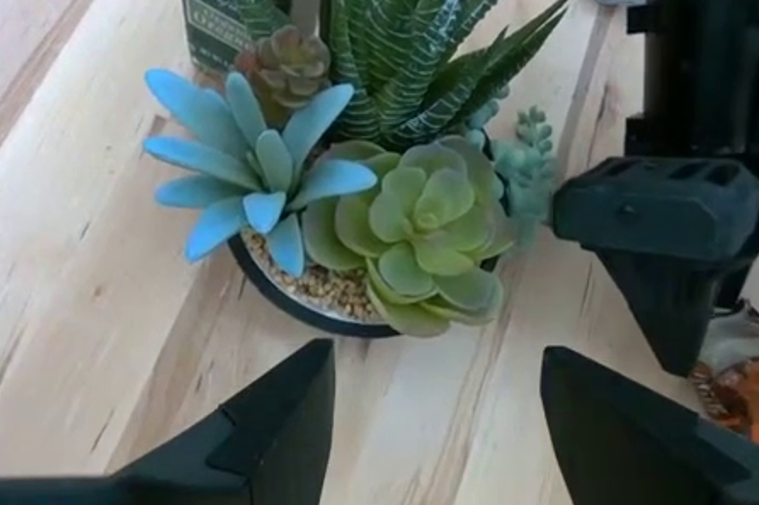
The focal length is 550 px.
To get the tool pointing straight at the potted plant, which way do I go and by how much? Jog 0.6 inches to the left and 0.0 inches up.
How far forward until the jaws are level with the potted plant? Close to 2.1 inches.
